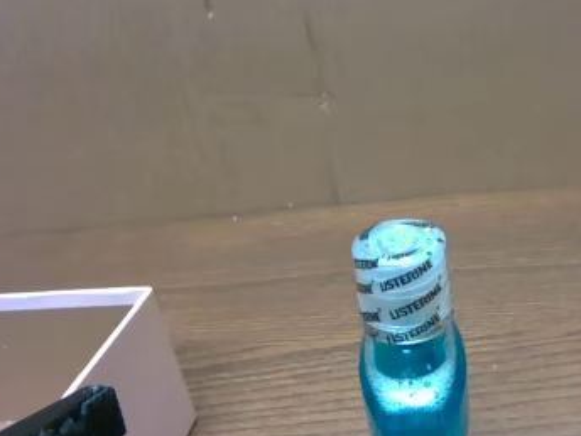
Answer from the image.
Prompt: How far would I have to move to get from the point at (x=416, y=327) to the point at (x=56, y=200) in a straight line? Answer in cm.
Response: 63.4

Prompt: Say how far the point at (x=578, y=267) is from the point at (x=488, y=337). Answer in cm.
Response: 12.0

Prompt: distance from camera to the point at (x=287, y=61)? Answer in cm.
Response: 57.9

